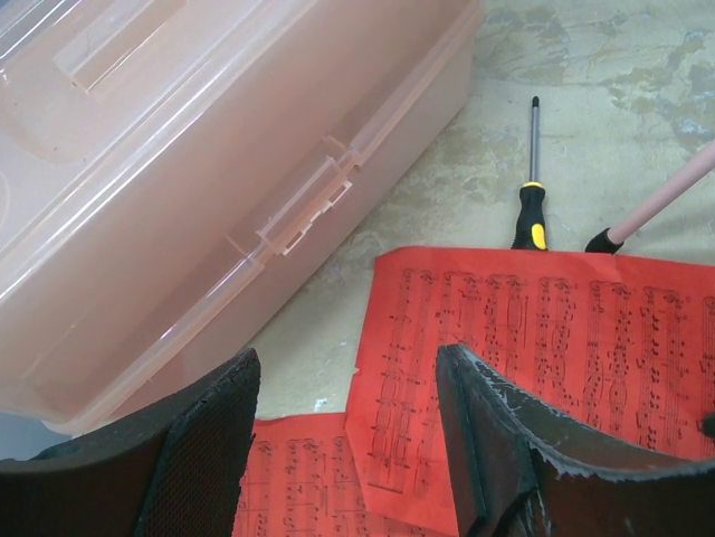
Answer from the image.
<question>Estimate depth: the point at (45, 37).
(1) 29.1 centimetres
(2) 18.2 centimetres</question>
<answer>(1) 29.1 centimetres</answer>
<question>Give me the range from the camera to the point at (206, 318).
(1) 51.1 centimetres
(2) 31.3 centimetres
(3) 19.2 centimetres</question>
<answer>(2) 31.3 centimetres</answer>
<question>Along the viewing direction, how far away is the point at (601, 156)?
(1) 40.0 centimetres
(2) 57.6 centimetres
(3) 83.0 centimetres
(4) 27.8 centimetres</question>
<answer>(1) 40.0 centimetres</answer>
